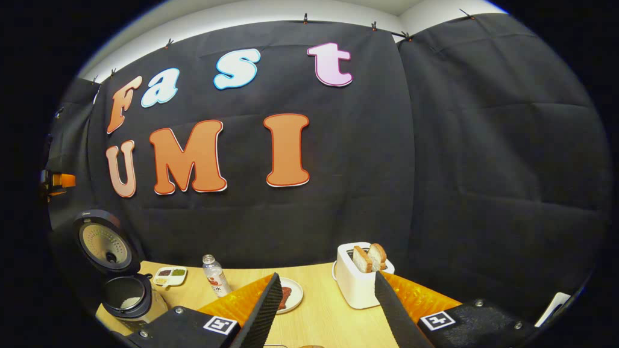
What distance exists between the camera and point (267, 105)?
0.69 meters

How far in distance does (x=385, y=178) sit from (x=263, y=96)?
62.8 centimetres

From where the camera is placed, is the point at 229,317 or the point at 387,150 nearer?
the point at 229,317

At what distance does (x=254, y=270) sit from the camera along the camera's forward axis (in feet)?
2.20

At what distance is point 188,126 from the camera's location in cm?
64.7

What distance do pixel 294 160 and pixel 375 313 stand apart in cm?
64.4

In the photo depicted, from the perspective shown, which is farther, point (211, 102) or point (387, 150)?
point (387, 150)

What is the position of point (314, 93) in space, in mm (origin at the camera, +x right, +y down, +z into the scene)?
(16, -369, 710)

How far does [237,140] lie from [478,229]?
977mm

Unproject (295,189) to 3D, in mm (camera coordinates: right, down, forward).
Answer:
(-53, 69, 733)

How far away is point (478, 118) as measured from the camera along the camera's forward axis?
472 millimetres

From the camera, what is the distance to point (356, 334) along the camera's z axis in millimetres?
300

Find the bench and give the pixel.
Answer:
(346, 336)

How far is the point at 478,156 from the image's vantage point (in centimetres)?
48.6

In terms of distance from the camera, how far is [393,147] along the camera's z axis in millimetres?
766

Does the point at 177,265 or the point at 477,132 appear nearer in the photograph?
the point at 477,132

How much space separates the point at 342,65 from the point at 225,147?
2.034ft

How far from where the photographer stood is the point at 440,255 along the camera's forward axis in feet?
1.99
